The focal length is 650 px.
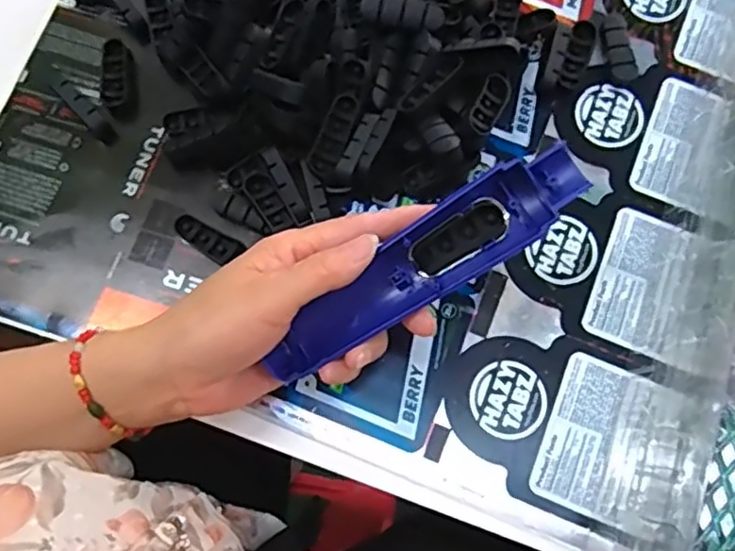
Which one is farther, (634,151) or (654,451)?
(634,151)

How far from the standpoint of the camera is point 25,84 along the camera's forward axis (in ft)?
1.388

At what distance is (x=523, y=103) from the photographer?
41.4 centimetres

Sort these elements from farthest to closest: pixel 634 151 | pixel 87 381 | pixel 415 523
1. pixel 415 523
2. pixel 634 151
3. pixel 87 381

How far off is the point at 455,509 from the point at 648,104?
27.8 cm

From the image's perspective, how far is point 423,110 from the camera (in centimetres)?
37.1

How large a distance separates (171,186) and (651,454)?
0.317 m

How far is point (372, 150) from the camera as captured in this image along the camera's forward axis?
36.7 cm

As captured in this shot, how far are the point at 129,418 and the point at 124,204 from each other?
0.140 metres

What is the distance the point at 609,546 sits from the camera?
334 millimetres

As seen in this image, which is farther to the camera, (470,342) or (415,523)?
(415,523)

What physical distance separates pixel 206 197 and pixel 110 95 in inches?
3.61

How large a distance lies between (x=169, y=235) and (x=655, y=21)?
0.342 meters

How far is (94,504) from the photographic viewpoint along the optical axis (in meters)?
0.269

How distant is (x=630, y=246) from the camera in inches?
15.37

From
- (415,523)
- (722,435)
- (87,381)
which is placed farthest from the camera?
(415,523)

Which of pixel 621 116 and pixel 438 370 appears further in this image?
pixel 621 116

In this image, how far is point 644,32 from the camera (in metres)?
0.424

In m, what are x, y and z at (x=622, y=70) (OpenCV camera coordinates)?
(0.162, -0.130, 0.410)

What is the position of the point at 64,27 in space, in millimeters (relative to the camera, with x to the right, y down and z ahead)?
(-199, -163, 435)

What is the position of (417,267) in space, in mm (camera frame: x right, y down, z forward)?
(25, -4, 322)

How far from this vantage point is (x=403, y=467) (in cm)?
35.4

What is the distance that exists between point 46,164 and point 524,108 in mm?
299
